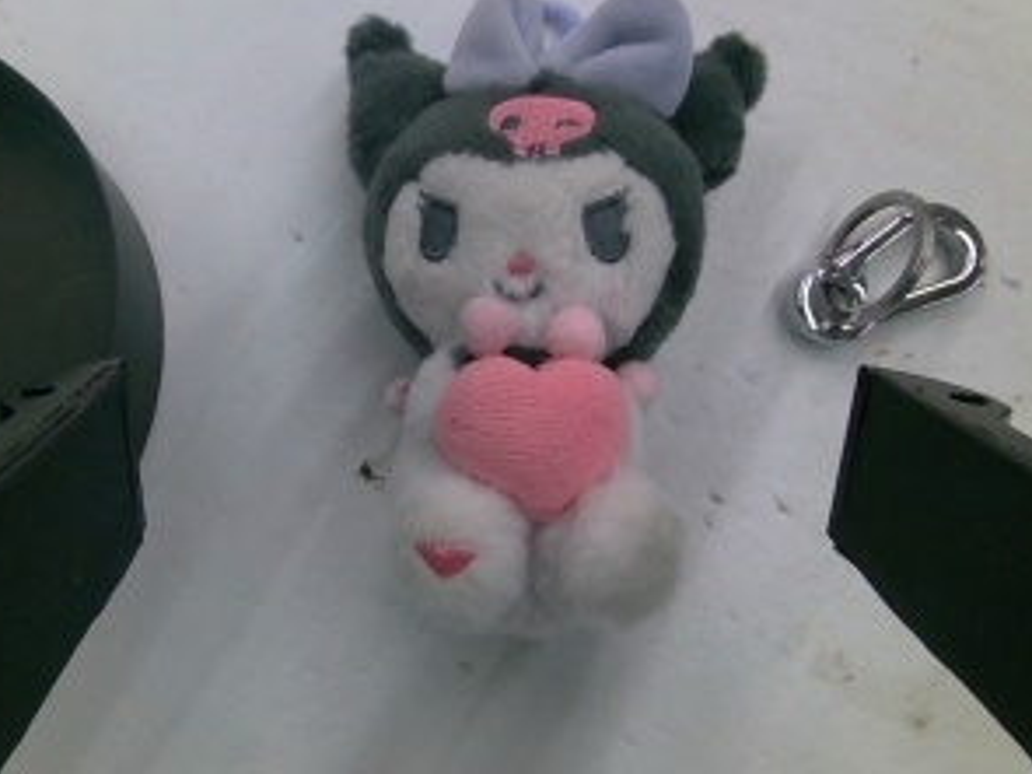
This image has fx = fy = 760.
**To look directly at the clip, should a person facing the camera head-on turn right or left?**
left

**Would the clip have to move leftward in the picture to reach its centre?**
yes

